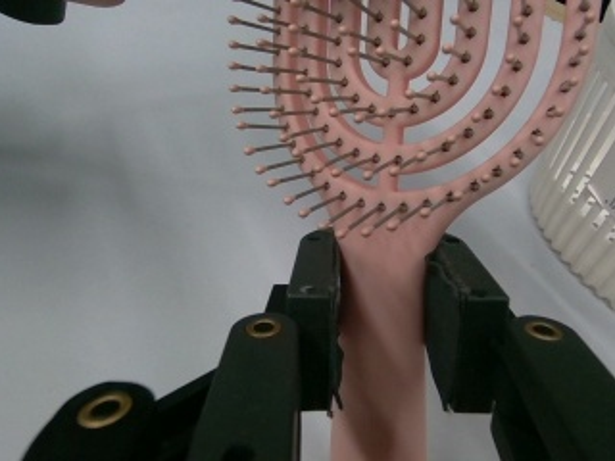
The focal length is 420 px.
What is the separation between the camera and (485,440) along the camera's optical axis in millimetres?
148

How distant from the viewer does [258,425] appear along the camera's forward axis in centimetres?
4.8

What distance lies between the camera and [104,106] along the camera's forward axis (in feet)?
0.933

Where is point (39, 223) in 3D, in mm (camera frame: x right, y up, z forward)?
(-134, 3, 219)

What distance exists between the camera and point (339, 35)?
0.282ft

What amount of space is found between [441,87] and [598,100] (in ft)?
0.399

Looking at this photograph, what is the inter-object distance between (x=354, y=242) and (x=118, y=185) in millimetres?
191

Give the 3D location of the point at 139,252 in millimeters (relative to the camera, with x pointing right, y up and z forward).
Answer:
(-80, -11, 207)

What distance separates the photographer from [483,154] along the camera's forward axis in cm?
25.3

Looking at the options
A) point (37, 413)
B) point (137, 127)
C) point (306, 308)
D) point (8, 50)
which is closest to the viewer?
point (306, 308)

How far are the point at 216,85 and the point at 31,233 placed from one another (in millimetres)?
154

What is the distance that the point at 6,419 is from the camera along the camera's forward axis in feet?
0.521

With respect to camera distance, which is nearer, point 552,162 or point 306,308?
point 306,308

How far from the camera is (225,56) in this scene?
32.9cm

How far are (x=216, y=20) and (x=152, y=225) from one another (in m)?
0.238

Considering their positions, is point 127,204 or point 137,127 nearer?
point 127,204

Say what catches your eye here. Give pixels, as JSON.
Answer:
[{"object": "brush", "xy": [402, 145]}]

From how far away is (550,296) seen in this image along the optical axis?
7.33 inches
